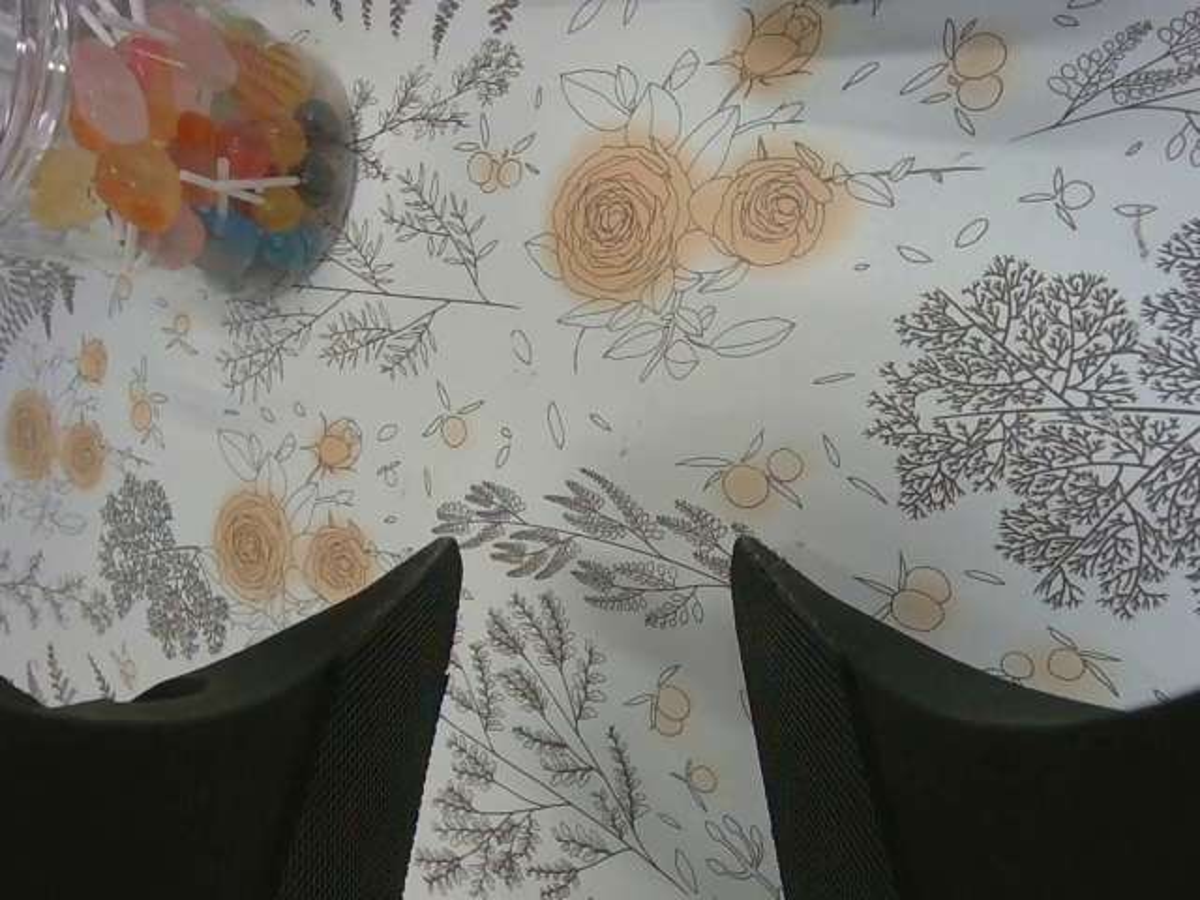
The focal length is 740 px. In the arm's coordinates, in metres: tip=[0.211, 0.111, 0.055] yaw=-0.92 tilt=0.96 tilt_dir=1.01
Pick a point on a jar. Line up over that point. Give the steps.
Jar: pixel (177, 139)
Going straight down, the gripper lands at: (674, 532)
Offset right in the image ≈ -0.114 m
Offset up in the image ≈ 0.101 m
Image right, in the arm's axes = (cos(yaw), sin(yaw)) = (cos(-0.92), sin(-0.92)) = (0.606, -0.796)
Image up, in the arm's axes = (-sin(yaw), cos(yaw)) = (0.796, 0.606)
Move = offset right × image right + offset up × image up = -0.114 × (0.606, -0.796) + 0.101 × (0.796, 0.606) = (0.011, 0.152) m
Goal = tip + move = (0.211, 0.111) + (0.011, 0.152) = (0.222, 0.263) m
Length of the move = √(0.011² + 0.152²) = 0.152 m
Already lined up (within 0.02 m)? 0.152 ≥ 0.02, so no
